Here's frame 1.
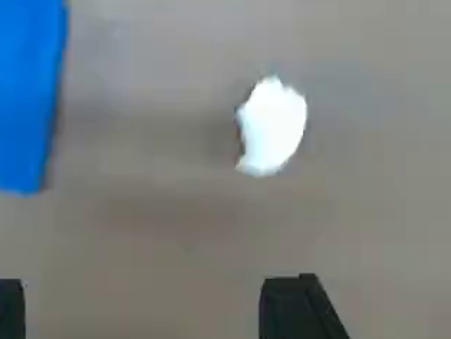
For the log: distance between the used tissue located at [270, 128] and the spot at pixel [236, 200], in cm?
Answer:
7.7 centimetres
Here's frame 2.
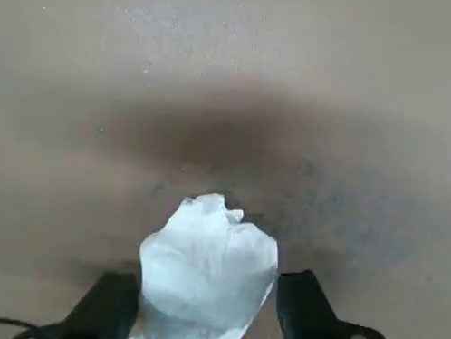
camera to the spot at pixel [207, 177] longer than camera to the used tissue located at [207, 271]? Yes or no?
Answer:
yes
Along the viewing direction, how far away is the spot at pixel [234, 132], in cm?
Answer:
15.0 centimetres
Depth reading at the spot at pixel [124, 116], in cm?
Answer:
14.8 centimetres
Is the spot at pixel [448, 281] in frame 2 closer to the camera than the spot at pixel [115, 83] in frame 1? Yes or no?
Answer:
yes
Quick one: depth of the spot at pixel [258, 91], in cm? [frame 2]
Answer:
14.6 centimetres
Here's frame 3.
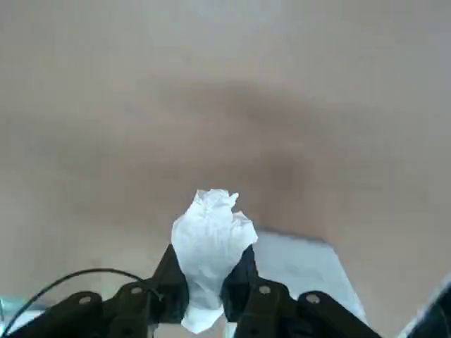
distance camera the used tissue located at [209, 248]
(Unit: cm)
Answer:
12.6 centimetres
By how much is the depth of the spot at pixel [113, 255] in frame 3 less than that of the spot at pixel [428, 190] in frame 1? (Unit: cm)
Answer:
8.6 centimetres
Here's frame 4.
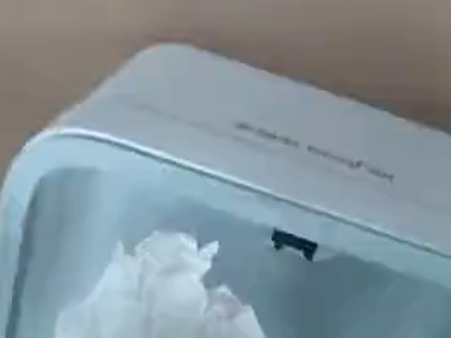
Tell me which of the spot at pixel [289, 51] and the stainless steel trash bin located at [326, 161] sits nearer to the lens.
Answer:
the stainless steel trash bin located at [326, 161]
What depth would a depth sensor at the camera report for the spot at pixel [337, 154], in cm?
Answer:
19.4 centimetres
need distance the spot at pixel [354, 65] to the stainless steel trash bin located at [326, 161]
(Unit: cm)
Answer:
8.0 centimetres
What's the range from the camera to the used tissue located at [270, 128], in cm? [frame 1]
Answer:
47.5 centimetres
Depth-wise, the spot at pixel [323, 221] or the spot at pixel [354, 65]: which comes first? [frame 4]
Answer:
the spot at pixel [323, 221]
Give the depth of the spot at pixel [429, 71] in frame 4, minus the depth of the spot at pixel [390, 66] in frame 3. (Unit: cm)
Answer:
-4.9 centimetres
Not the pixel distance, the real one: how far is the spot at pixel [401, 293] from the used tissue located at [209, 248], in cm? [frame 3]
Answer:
47.9 centimetres
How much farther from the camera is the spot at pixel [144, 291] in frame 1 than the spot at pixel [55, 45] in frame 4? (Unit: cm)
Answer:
24.7 centimetres
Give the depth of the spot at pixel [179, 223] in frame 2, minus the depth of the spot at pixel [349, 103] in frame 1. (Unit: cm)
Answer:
-36.5 centimetres
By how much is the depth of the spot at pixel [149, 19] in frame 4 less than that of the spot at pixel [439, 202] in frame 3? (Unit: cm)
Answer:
11.4 centimetres
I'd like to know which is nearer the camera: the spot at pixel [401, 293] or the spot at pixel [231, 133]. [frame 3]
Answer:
the spot at pixel [231, 133]
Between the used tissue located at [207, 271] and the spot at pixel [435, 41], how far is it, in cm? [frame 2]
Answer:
13.0 centimetres
